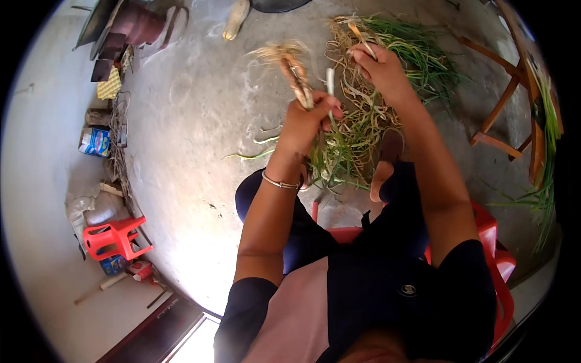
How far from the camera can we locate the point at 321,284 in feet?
0.859

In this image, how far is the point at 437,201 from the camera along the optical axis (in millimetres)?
220

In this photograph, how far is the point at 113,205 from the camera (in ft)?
4.261

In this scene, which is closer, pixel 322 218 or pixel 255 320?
pixel 255 320

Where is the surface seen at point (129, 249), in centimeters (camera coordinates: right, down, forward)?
(-133.1, 58.8, 108.2)

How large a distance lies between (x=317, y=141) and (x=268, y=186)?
131 mm

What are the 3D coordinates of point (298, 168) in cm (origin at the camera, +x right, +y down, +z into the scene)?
(2.1, -1.9, 29.8)

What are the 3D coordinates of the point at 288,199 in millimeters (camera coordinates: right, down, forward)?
(5, 31, 309)

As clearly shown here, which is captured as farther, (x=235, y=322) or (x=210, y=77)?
(x=210, y=77)

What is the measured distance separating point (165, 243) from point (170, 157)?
0.788m

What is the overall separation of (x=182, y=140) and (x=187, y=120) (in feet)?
0.424

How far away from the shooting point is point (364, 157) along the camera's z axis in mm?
730

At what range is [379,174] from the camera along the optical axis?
65.2 cm

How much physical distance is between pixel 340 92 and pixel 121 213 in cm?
222.5

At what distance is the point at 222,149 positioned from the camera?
35.74 inches

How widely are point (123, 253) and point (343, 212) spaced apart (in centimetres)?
188.6

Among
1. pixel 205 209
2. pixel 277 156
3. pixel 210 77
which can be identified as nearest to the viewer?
pixel 277 156

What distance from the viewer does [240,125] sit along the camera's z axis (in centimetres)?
86.2

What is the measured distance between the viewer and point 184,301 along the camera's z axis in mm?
1450

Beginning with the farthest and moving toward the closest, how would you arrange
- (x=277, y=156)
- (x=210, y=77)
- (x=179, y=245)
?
(x=179, y=245) → (x=210, y=77) → (x=277, y=156)

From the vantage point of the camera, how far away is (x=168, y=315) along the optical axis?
1.200 meters

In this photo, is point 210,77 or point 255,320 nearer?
point 255,320

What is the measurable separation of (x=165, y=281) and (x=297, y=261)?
73.79 inches
